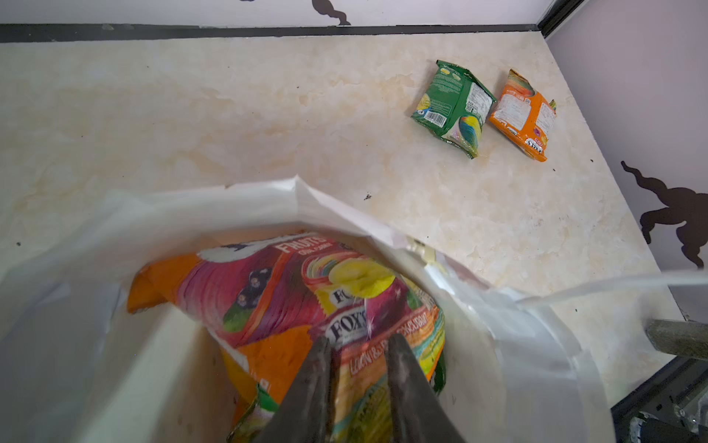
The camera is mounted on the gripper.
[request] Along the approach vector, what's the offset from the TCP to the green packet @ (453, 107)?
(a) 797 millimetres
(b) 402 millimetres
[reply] b
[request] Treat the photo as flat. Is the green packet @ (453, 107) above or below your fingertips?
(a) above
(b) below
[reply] a
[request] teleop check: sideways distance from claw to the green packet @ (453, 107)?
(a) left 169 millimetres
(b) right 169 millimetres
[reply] b
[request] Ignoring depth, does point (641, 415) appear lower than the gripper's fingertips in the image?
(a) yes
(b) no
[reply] a
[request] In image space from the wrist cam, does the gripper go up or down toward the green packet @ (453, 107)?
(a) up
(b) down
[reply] a
